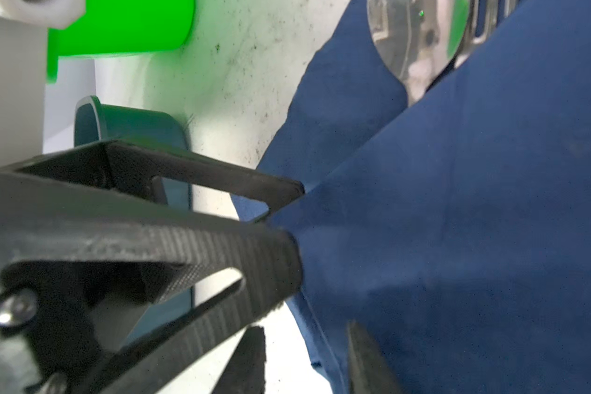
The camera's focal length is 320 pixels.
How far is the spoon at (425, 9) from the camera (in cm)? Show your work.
True span ≈ 3.3 cm
Edge pixels: (367, 7), (469, 12)
Span in pixels = sqrt((469 - 367)^2 + (12 - 7)^2) = 102 px
Depth = focal length * true span / span in pixels = 320 * 3.3 / 102 = 10.4 cm
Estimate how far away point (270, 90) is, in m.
0.178
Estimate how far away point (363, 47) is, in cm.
12.4
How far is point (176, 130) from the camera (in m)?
0.263
